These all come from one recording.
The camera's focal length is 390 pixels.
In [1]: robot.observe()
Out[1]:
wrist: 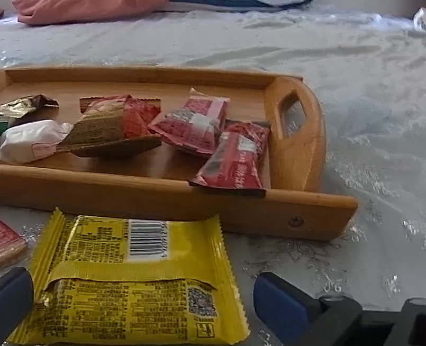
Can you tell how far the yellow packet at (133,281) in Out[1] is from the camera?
150 mm

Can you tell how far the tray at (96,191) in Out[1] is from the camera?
200 mm

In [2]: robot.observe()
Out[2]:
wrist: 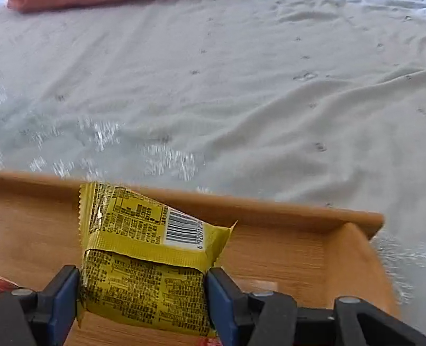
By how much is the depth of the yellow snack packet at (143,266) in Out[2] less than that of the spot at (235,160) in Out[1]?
66 mm

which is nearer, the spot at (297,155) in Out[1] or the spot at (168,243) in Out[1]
The spot at (168,243) in Out[1]

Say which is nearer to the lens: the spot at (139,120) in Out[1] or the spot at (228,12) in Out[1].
The spot at (139,120) in Out[1]

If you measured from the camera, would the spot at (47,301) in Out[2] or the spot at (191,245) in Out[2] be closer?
The spot at (47,301) in Out[2]

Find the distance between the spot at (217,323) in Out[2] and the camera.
112 mm

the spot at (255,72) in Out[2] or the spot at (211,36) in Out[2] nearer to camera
The spot at (255,72) in Out[2]

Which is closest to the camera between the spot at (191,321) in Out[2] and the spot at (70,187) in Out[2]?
The spot at (191,321) in Out[2]

